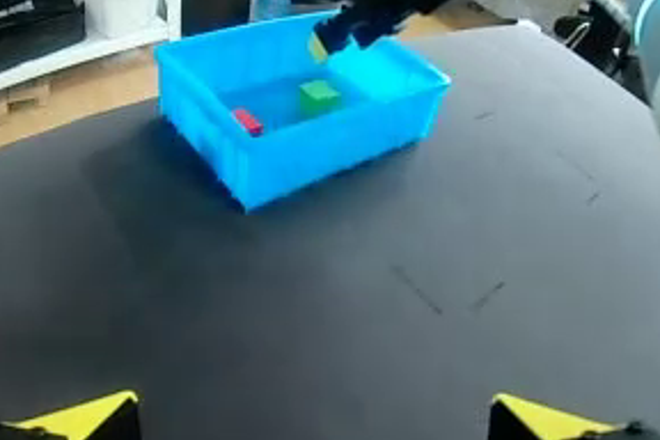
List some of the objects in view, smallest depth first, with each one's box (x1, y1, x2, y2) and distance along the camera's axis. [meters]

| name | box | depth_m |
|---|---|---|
| green block | [300, 80, 341, 117] | 0.458 |
| blue plastic bin | [156, 14, 449, 211] | 0.473 |
| cardboard box | [7, 76, 50, 108] | 1.538 |

